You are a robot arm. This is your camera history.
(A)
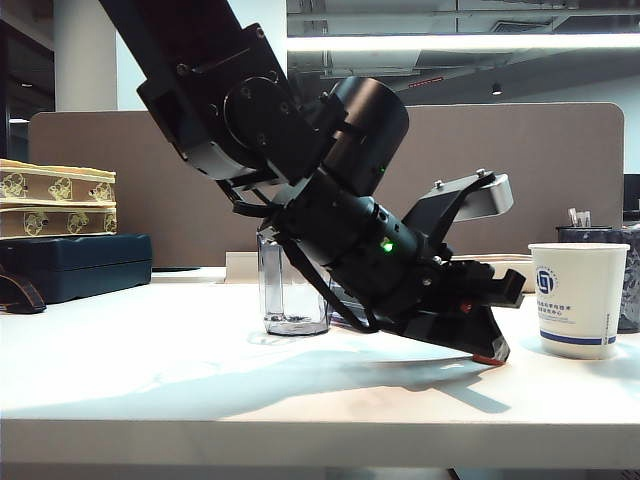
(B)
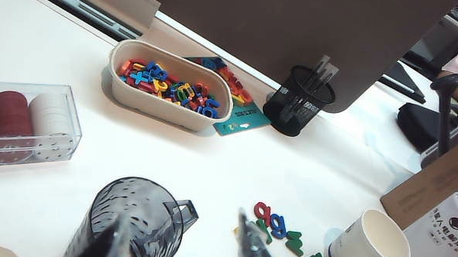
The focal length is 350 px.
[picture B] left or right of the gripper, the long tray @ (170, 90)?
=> left
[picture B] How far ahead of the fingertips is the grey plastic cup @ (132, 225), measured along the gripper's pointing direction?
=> Around 15.2 cm forward.
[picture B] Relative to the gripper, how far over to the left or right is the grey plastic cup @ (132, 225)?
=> 7.2 cm left to line up with the grey plastic cup @ (132, 225).
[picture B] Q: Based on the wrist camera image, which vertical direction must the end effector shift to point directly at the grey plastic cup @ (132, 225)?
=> Move down in the image.
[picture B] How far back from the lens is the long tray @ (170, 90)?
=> Roughly 51.8 cm.
